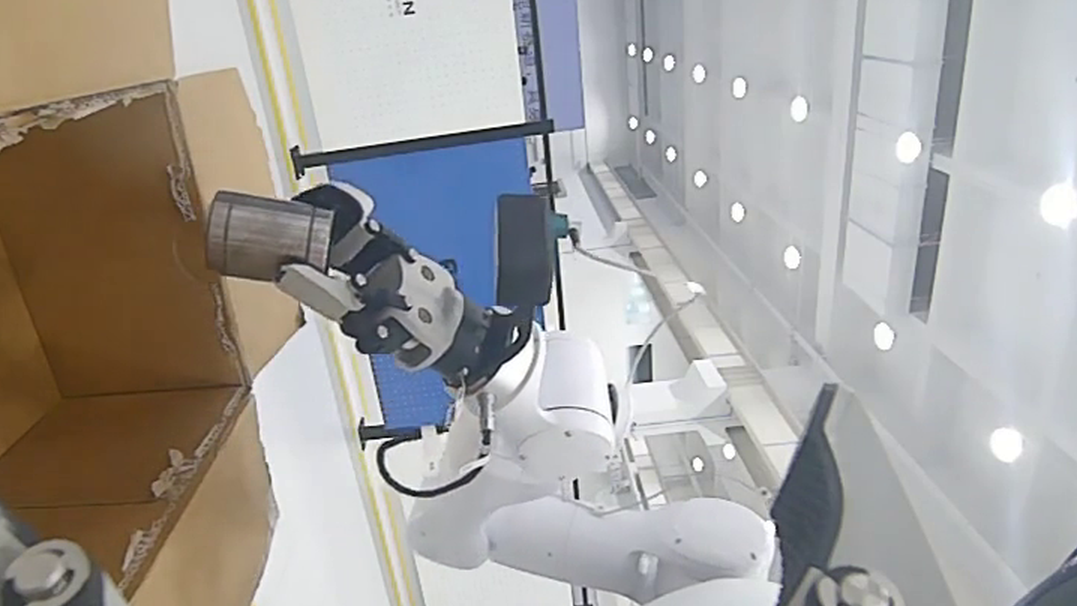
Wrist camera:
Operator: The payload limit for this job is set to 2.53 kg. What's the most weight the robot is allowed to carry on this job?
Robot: 2.53 kg
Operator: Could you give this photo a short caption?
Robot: Robot hand gripping a metallic cylinder
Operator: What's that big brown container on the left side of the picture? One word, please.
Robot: Box
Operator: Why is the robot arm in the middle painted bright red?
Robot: It isn't red; it's white.
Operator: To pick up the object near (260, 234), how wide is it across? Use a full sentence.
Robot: Width-wise, the object near (260, 234) comes in at 52 mm.
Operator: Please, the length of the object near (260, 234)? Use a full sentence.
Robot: In real life, the object near (260, 234) is about 76 mm long.
